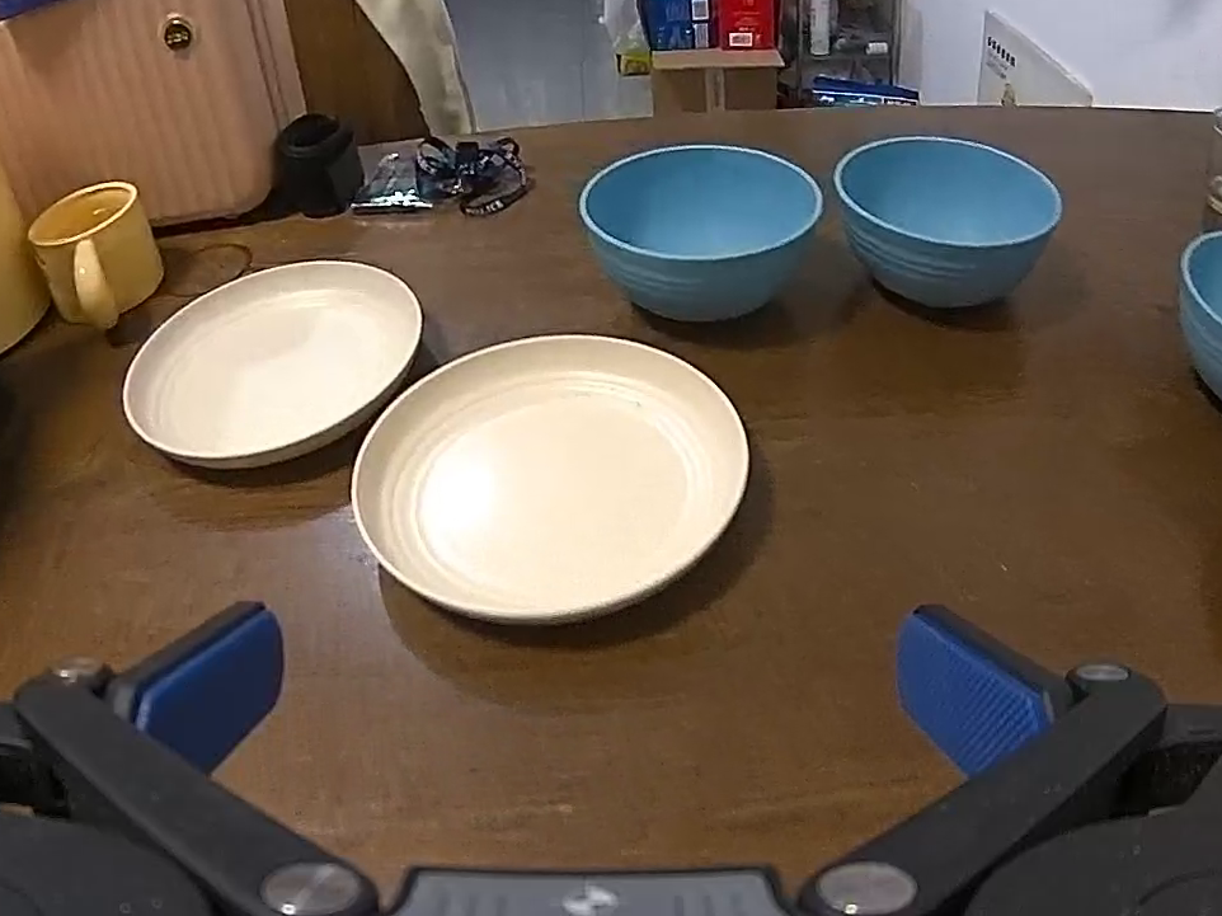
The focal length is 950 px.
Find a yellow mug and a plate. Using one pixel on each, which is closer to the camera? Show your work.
Yellow mug: pixel (93, 244), depth ≈ 65.0 cm
Plate: pixel (544, 479), depth ≈ 50.9 cm
Depths: 50.9 < 65.0
Closer: plate
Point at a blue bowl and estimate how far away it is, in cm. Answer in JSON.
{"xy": [720, 221], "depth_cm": 65.6}
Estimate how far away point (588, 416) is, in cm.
54.4
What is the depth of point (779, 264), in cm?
55.8
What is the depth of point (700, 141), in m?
0.837
